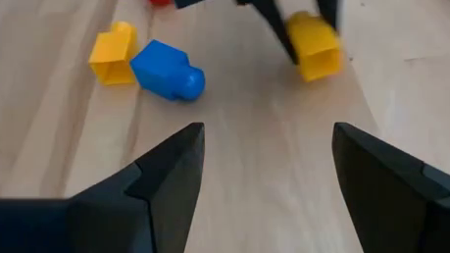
[request] which side of the image does the blue block at pixel [166, 74] need to move toward to line up with the gripper?
[reply] right
[request] Without touching the camera, which way should the yellow block at pixel [312, 33] be moved sideways so that it's centred horizontally in the frame?
[reply] left
[request] Assuming the yellow block at pixel [312, 33] stays put, should the blue block at pixel [166, 74] be carried down or up in the picture to reach it?
[reply] up
